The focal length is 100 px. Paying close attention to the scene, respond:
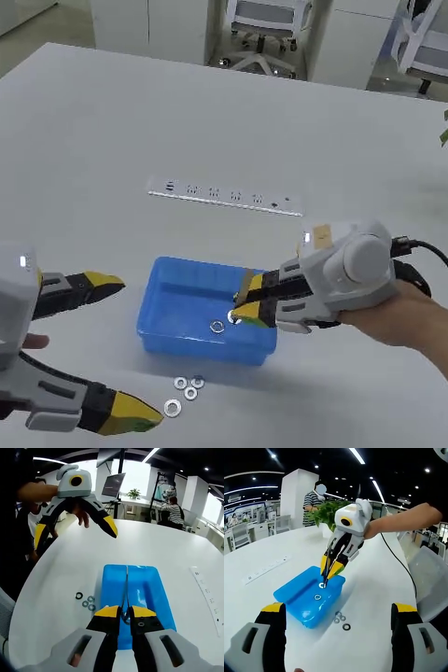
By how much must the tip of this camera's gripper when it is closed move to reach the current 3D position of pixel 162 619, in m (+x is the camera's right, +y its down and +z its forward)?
(0.069, 0.048, 0.020)

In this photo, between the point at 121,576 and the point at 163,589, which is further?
the point at 121,576

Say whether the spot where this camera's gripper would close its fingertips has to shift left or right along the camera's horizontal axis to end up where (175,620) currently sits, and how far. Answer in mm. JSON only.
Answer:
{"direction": "right", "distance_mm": 116}

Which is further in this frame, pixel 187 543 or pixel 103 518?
pixel 187 543

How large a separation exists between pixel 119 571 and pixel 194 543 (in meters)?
0.584

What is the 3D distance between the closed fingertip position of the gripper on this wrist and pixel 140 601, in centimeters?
9.4

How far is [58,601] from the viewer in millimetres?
193

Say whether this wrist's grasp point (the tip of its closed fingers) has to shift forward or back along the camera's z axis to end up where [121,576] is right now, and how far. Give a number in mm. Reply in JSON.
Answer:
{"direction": "forward", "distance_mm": 110}

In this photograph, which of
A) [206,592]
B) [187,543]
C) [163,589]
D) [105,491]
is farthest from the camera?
[105,491]

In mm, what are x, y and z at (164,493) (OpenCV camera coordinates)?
(896, -1219, 1287)

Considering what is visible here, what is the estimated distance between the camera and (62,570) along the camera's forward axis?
0.882 ft

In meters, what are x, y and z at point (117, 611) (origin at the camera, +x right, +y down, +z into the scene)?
(0.005, 0.052, 0.090)

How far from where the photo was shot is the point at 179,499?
2.742 m

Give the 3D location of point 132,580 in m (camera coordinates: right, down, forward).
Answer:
(0.050, 0.052, 0.239)

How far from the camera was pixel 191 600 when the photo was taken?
19.1 cm

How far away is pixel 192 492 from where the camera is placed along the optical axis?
2065 mm

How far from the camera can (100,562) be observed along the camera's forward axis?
0.301 meters

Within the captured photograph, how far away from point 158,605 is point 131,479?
4.197 m

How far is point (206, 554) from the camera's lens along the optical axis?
391mm

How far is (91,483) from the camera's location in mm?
163

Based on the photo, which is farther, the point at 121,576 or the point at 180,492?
the point at 180,492

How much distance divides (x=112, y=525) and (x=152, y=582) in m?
0.156

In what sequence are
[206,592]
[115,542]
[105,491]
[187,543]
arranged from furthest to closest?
[105,491] > [187,543] > [115,542] > [206,592]

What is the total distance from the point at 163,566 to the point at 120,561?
5.66 inches

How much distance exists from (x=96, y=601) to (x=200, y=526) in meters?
3.466

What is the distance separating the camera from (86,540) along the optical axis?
0.401 meters

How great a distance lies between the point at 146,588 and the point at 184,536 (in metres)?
0.574
